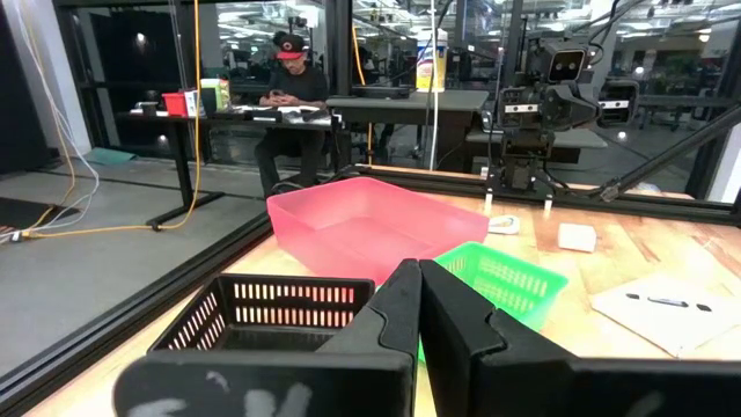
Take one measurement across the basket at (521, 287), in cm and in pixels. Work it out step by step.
Physical size: about 11.2 cm
Edges: (453, 249), (552, 305)
Size in pixels = sqrt((552 - 453)^2 + (305 - 249)^2) = 114 px
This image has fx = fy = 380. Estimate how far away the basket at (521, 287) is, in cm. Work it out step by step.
Depth = focal length * physical size / size in pixels = 380 * 11.2 / 114 = 37.3 cm
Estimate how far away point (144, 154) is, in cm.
396.1
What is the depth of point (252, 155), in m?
3.801
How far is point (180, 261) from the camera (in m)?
2.137
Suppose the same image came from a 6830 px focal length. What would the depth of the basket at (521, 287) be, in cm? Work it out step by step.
Depth = focal length * physical size / size in pixels = 6830 * 11.2 / 114 = 671.0 cm
